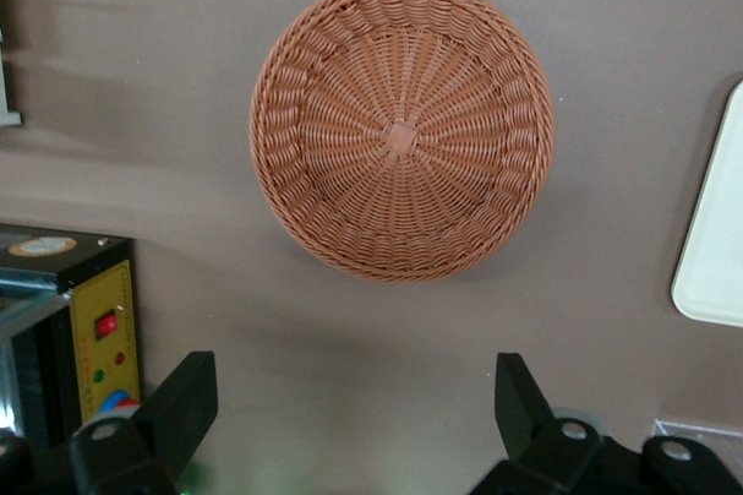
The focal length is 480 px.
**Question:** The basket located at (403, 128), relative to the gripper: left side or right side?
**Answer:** Right.

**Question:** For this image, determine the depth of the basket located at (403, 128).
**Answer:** About 19.4 inches.

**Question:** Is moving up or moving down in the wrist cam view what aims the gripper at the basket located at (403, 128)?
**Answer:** Up.

